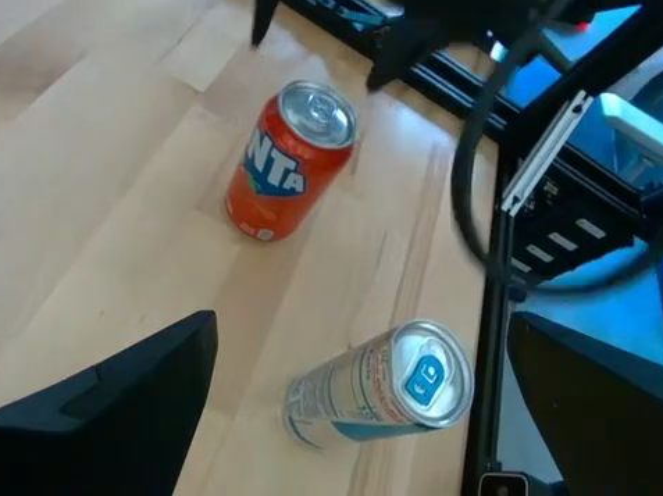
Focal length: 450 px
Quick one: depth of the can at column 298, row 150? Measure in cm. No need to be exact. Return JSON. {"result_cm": 27}
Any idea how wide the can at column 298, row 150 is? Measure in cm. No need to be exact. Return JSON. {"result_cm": 6}
